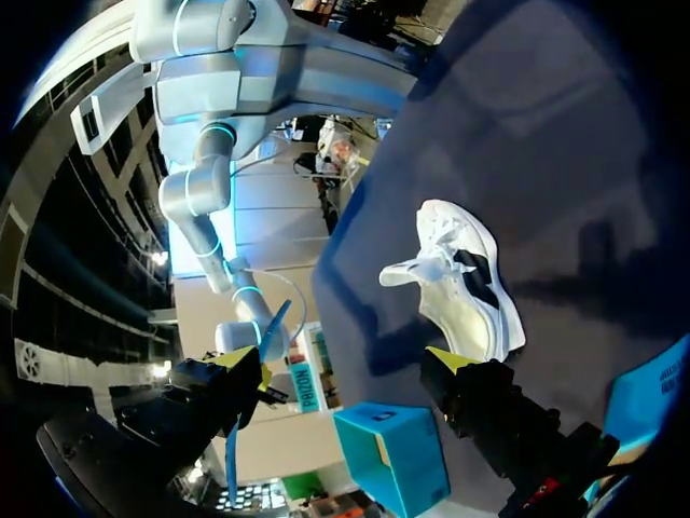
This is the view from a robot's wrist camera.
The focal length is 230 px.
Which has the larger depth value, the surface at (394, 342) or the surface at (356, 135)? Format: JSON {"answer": "surface at (356, 135)"}
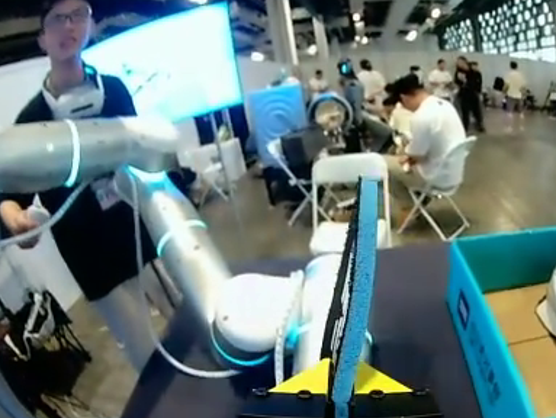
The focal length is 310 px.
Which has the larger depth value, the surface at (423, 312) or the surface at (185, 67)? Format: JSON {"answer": "surface at (185, 67)"}
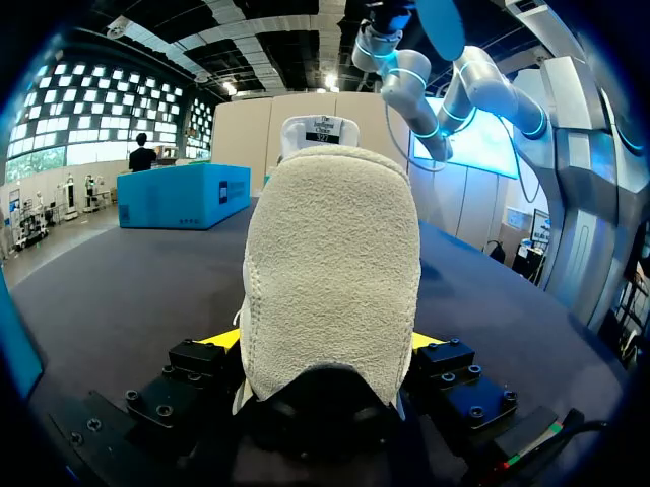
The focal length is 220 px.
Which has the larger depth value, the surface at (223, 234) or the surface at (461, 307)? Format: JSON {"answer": "surface at (223, 234)"}
